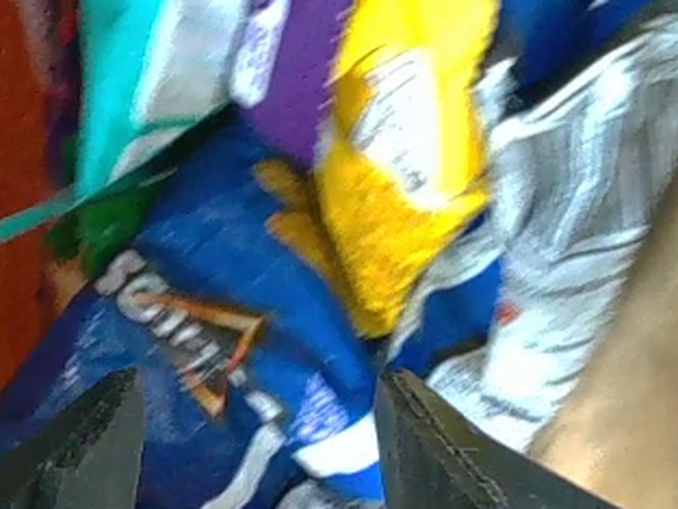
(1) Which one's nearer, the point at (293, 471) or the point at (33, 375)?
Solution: the point at (33, 375)
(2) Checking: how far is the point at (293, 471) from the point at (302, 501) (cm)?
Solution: 1.0 centimetres
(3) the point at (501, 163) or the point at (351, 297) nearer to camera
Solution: the point at (501, 163)
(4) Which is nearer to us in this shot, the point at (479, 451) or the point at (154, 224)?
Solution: the point at (479, 451)
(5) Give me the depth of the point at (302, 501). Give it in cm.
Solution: 25.3 centimetres
